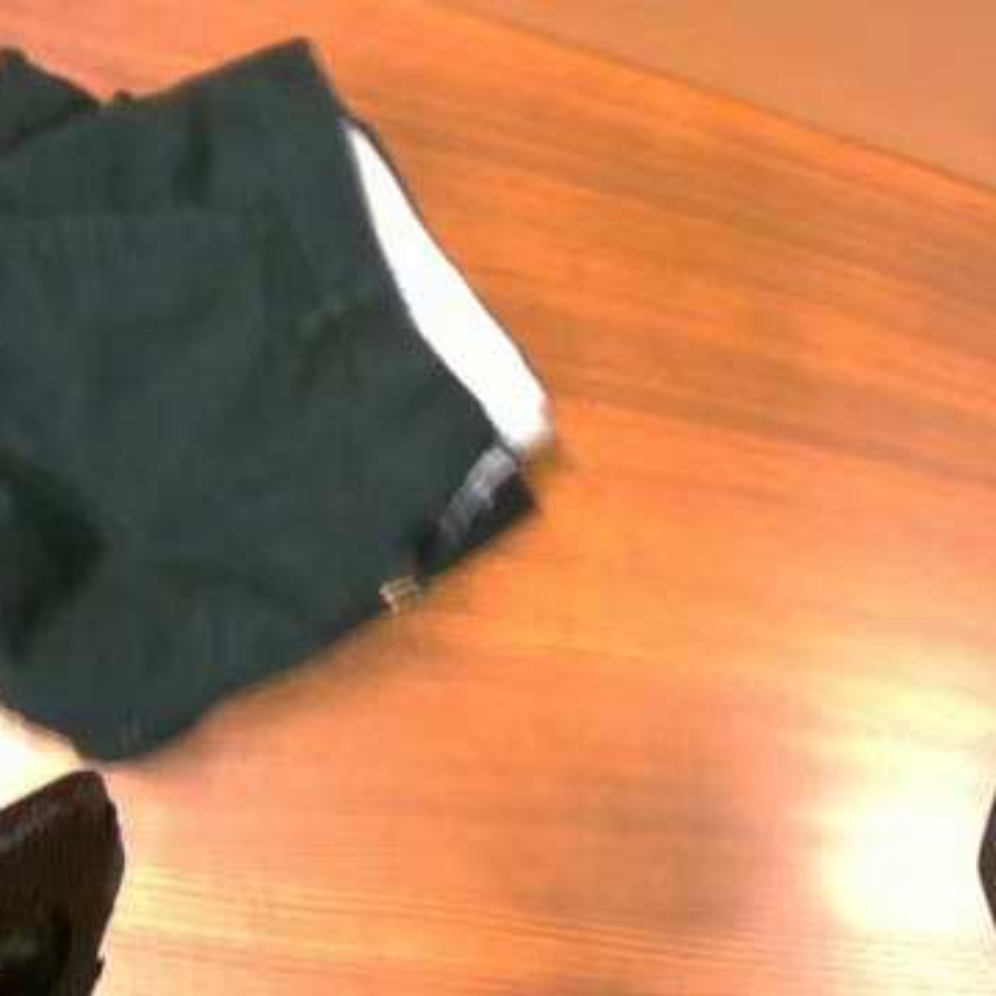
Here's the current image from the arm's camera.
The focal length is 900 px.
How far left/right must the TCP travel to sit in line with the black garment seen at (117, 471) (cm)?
Left: 17.9 cm
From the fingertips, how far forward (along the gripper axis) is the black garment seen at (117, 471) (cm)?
26.2 cm
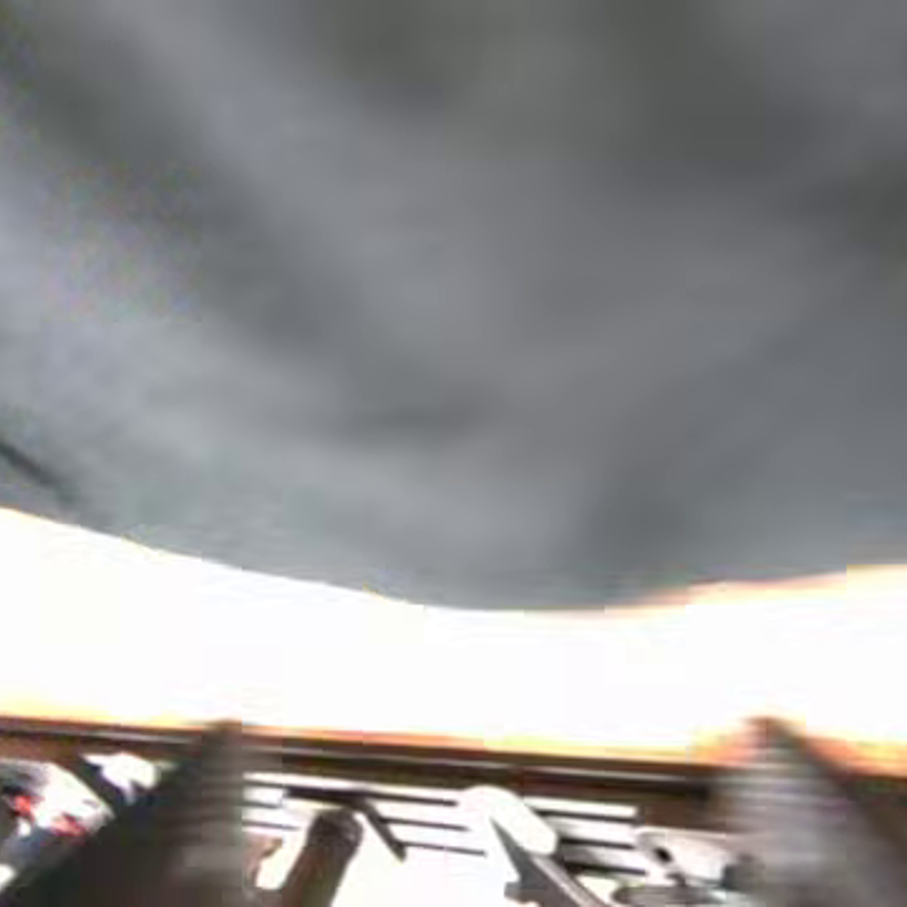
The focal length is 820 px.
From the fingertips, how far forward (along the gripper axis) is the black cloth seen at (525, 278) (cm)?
12.1 cm
